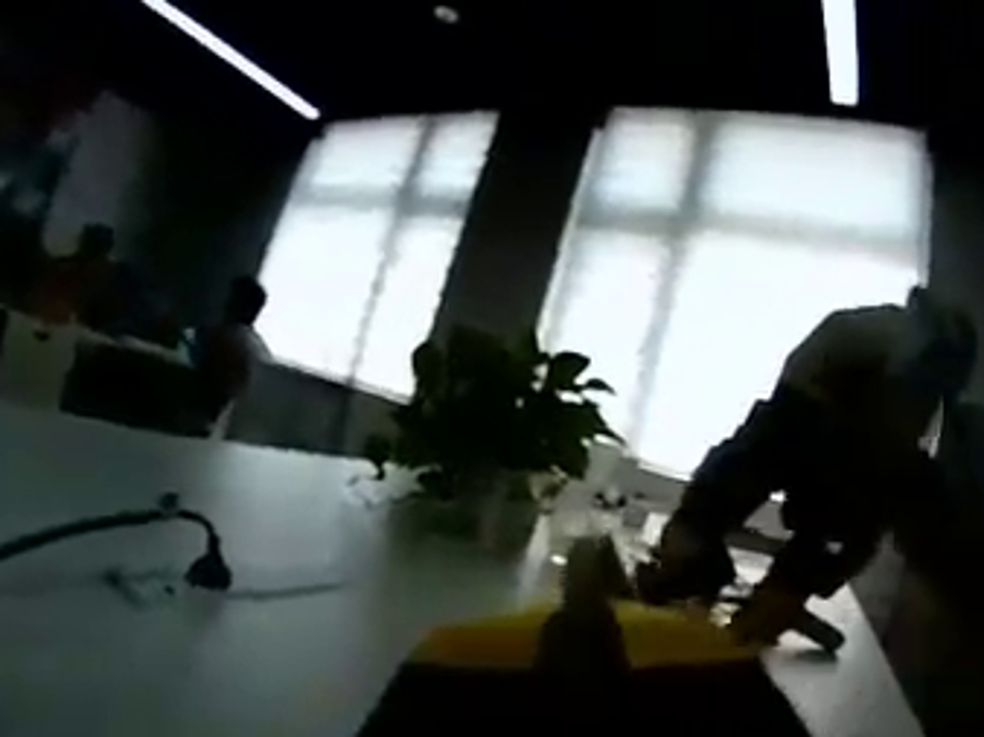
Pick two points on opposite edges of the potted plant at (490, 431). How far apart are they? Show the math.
True size ≈ 35.1 cm
Opposite edges: (413, 391), (579, 477)
Apparent size = √((579 - 413)² + (477 - 391)²) = 187 px
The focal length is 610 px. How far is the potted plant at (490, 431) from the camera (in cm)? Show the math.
Depth = focal length · true size / apparent size = 610 · 35.1 / 187 = 114.5 cm
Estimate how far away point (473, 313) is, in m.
3.267
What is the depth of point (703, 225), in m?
2.924
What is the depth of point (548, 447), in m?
1.059
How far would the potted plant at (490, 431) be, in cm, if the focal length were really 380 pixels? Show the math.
Depth = focal length · true size / apparent size = 380 · 35.1 / 187 = 71.3 cm
